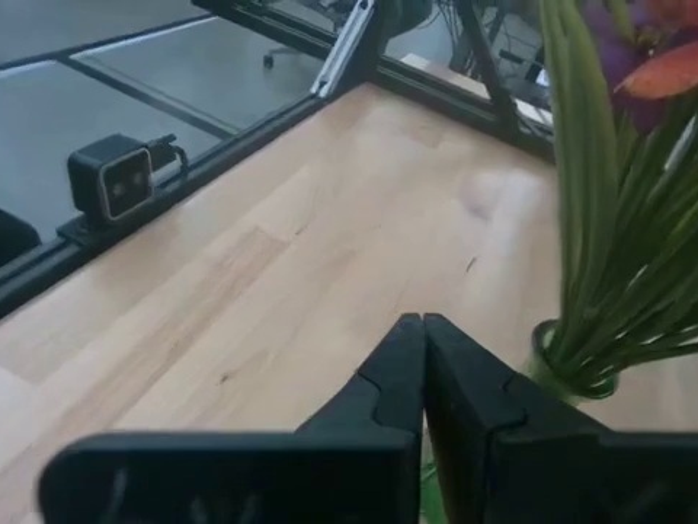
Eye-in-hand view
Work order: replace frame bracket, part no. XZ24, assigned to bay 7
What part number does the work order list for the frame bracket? The work order lists part number XZ24 for the frame bracket.
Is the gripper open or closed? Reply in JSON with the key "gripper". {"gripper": "closed"}
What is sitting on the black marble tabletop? The tabletop isn't black marble; it is light-coloured wood, and a vase of flowers stands on it.
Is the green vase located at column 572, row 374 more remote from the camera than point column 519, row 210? Nope
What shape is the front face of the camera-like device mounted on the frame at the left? A square with rounded corners
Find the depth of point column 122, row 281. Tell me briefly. 31.1 cm.
